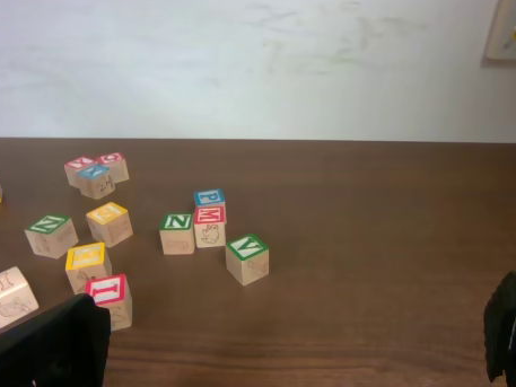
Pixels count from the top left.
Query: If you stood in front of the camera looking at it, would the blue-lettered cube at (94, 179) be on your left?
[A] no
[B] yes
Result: A
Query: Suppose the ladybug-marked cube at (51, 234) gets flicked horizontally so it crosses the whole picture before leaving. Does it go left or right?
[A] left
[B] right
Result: B
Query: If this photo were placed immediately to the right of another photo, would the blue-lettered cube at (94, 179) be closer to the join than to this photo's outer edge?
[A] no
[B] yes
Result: B
